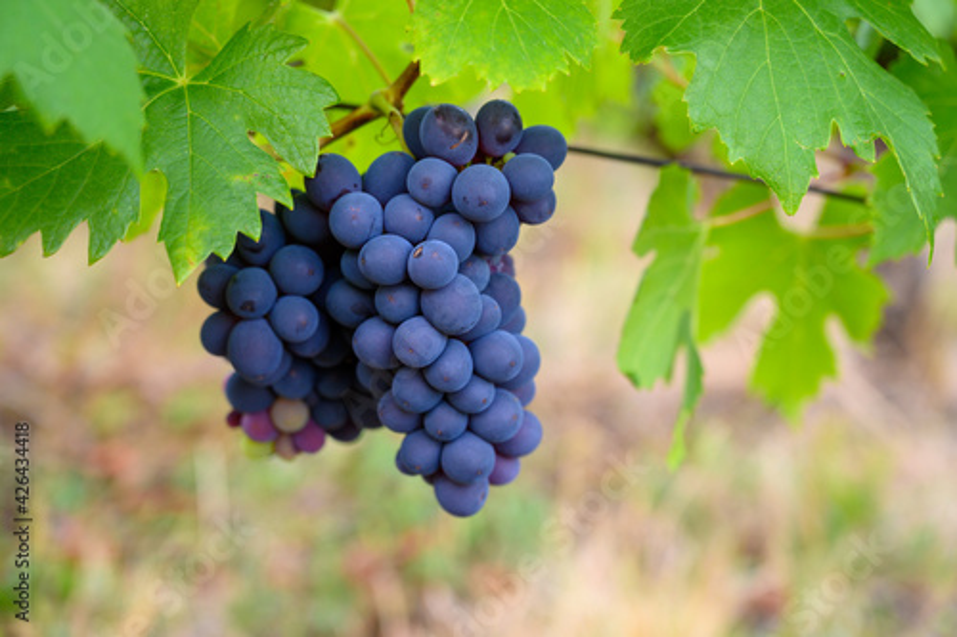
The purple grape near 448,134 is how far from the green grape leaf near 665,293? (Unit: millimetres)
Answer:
135
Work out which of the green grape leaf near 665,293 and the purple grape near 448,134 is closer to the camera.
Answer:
purple grape
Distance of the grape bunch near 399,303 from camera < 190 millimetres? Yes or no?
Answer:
No
